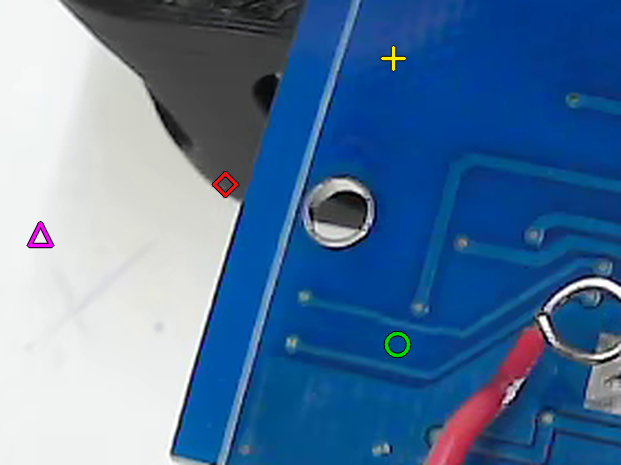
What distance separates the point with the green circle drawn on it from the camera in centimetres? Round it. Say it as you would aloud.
sixteen centimetres
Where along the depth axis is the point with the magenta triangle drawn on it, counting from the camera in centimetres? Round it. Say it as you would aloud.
twenty-seven centimetres
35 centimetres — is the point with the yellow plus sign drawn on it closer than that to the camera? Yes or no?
yes
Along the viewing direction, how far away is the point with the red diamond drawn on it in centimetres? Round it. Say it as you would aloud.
twenty-five centimetres
